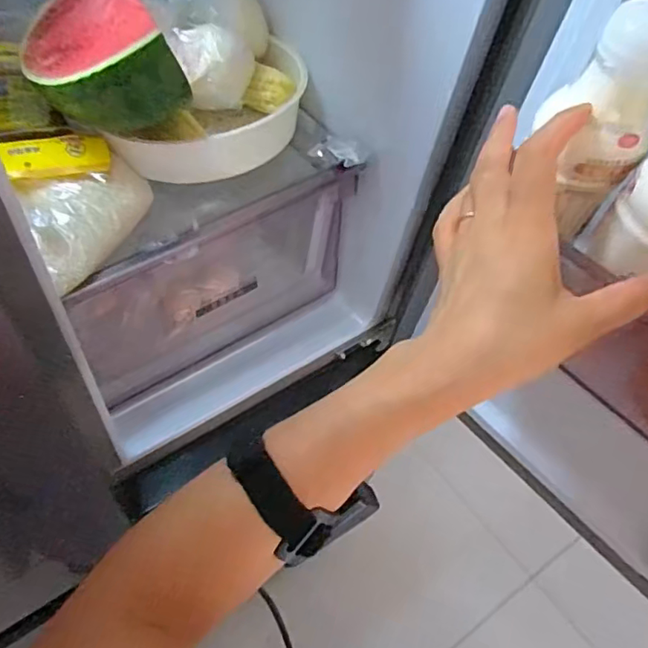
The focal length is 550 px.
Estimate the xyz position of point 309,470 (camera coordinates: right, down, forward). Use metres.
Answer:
(-0.009, 0.074, 0.272)

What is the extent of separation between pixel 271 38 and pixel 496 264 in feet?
1.385

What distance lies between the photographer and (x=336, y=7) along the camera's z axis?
0.512 meters

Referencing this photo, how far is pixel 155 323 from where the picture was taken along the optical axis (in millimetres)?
595

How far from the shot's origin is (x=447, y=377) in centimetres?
27.3

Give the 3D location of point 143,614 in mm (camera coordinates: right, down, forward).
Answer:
(-89, 142, 250)

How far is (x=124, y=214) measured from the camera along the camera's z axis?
17.70 inches

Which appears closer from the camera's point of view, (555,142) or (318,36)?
(555,142)

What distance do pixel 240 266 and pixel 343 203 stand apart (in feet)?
0.470

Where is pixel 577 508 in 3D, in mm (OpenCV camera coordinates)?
(243, 184, 565)

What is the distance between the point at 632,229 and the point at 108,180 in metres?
0.376

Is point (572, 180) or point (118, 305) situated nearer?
point (572, 180)

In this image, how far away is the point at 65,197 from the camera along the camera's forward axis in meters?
0.435

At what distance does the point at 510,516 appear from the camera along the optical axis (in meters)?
1.499

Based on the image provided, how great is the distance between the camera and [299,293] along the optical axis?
70.1 centimetres

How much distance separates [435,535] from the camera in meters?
1.548

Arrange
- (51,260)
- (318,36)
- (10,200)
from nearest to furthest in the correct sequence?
(10,200)
(51,260)
(318,36)

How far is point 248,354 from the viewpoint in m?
0.660

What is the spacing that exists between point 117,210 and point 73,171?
0.051 m

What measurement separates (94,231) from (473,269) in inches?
11.82

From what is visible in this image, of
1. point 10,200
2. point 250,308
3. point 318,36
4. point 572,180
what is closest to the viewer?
point 10,200
